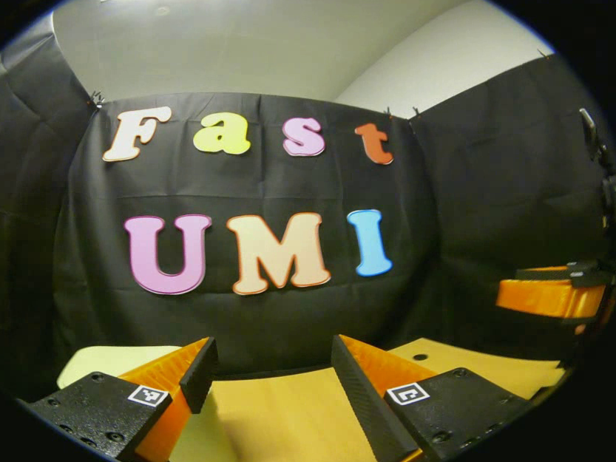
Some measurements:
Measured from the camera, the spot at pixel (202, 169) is 778 millimeters away.
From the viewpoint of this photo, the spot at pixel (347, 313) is 806 millimeters away.
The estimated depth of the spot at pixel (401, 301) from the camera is 861 millimeters.
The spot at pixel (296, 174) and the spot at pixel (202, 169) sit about 365 millimeters from each other.
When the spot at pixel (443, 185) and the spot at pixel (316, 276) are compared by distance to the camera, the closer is the spot at pixel (316, 276).
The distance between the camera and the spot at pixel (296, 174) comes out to 896 millimeters.
